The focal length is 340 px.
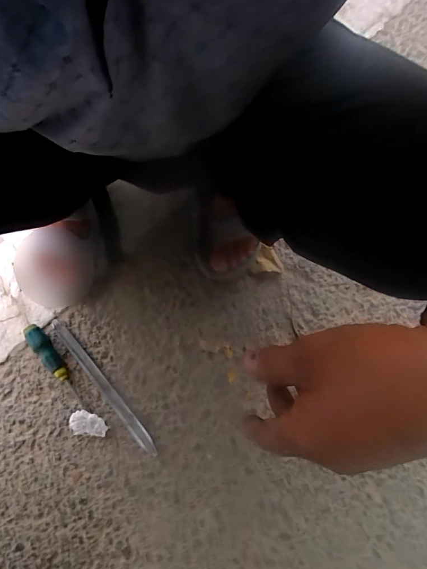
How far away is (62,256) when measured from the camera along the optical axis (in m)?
0.542

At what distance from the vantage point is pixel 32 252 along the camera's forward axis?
0.528 metres

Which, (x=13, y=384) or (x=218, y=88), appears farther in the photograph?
(x=13, y=384)

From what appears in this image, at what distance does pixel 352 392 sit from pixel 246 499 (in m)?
0.419

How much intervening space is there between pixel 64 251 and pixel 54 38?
0.424 meters

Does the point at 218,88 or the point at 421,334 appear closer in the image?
the point at 421,334

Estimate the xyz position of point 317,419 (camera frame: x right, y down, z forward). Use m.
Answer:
(0.054, 0.073, 0.184)

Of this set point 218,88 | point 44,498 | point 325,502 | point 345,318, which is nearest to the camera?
point 218,88

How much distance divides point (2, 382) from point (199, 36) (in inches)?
21.71

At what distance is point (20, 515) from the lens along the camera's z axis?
1.485 ft

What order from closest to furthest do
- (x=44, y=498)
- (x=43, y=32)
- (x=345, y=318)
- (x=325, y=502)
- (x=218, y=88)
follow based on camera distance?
(x=43, y=32) → (x=218, y=88) → (x=44, y=498) → (x=325, y=502) → (x=345, y=318)

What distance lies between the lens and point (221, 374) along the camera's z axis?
21.57 inches

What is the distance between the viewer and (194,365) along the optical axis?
1.804 feet

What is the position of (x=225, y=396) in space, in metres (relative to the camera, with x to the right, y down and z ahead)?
(0.016, 0.182, 0.539)

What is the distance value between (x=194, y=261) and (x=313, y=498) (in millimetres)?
415

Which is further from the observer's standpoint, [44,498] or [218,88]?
[44,498]

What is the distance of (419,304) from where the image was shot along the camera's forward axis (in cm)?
61.3

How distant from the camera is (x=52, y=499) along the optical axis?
464 millimetres

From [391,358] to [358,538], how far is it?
18.99 inches

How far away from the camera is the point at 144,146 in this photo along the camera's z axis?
0.287 m

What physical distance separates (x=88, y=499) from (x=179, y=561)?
0.157m

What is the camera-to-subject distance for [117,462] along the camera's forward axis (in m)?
0.488

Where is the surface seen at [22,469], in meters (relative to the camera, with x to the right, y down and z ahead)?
(-0.296, 0.288, 0.473)
